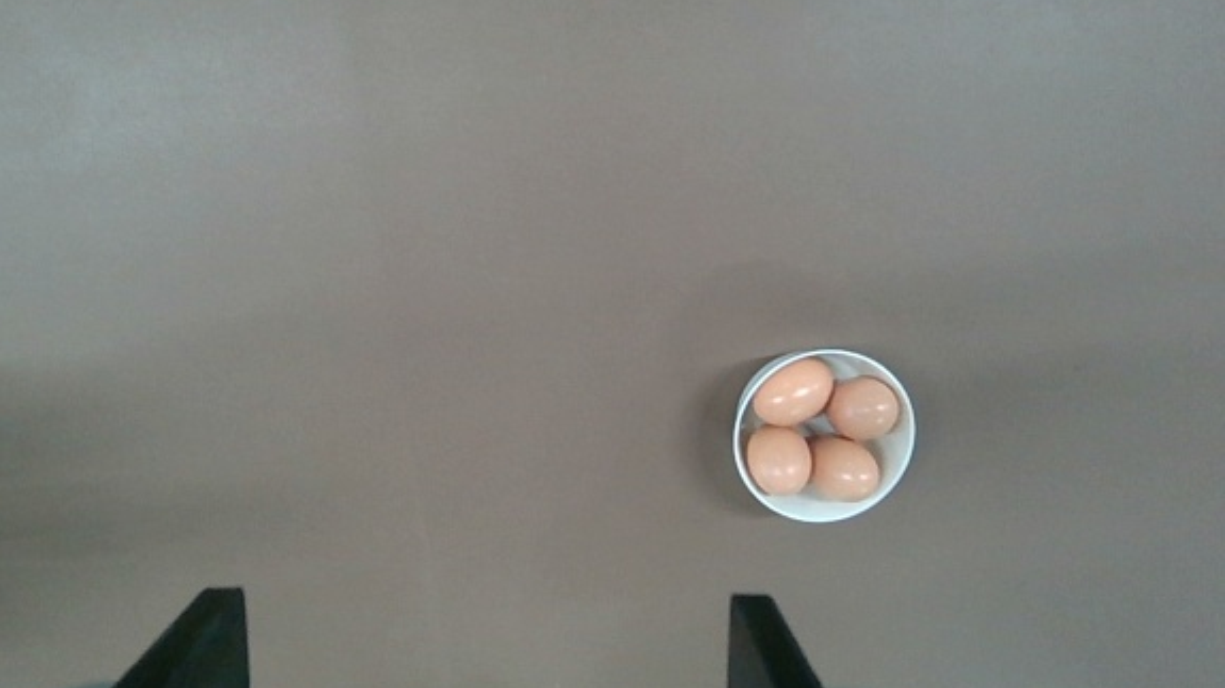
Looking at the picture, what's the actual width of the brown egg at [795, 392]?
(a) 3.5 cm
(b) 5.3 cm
a
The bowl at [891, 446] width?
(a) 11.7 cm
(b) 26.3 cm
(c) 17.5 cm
a
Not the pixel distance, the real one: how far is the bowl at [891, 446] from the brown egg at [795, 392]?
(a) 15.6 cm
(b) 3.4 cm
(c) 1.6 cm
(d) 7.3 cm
d
